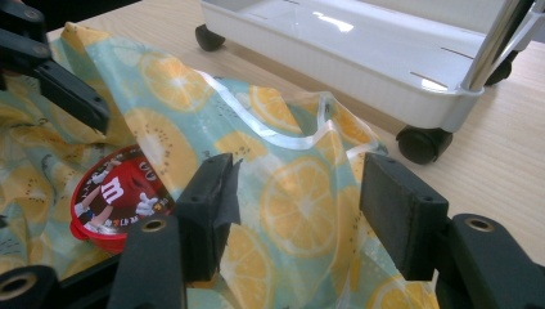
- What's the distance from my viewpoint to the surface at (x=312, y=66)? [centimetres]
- 26.2 cm
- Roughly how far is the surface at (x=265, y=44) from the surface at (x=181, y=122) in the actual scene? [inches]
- 7.0 in
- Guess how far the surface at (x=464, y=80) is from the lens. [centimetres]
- 19.1 cm
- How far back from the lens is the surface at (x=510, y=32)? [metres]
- 0.160 m
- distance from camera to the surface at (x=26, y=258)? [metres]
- 0.163 m
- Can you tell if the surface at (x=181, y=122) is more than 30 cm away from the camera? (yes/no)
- no
